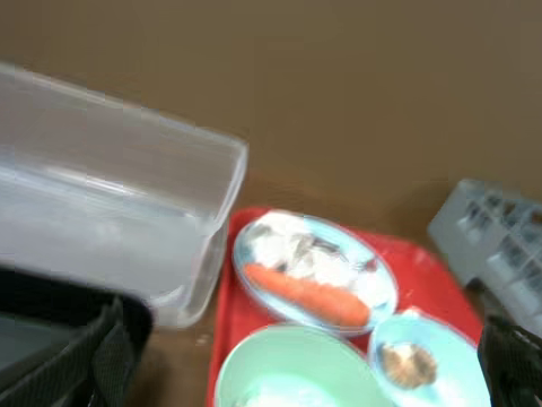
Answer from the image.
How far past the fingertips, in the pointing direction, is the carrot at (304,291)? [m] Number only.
0.208
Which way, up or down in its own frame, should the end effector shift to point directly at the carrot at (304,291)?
down
